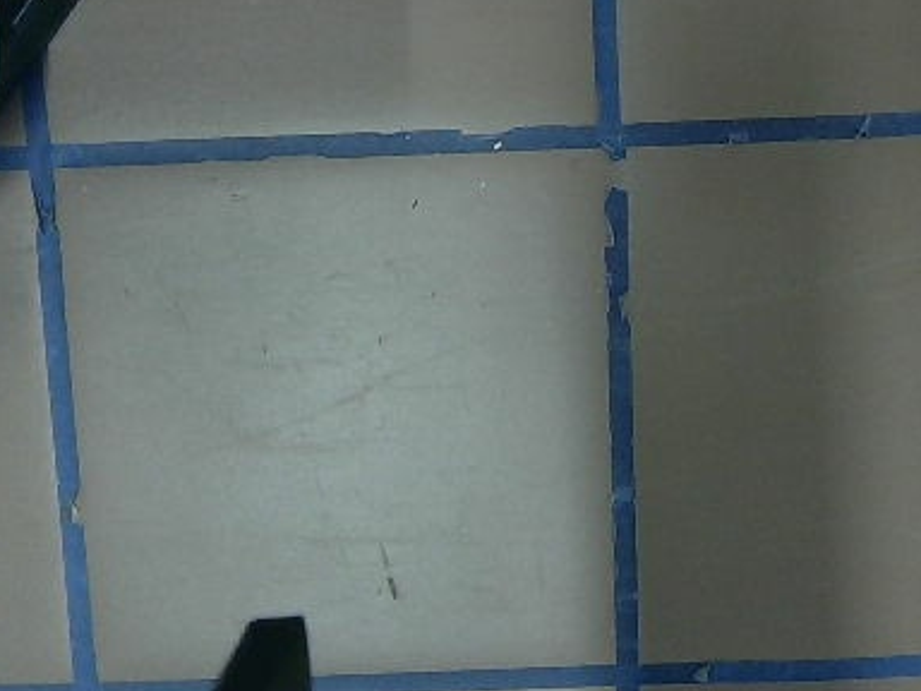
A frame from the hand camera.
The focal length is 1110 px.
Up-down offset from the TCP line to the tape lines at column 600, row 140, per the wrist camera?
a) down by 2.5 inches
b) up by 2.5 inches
b)

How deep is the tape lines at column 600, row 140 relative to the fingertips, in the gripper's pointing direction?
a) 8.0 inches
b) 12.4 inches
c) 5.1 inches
b)

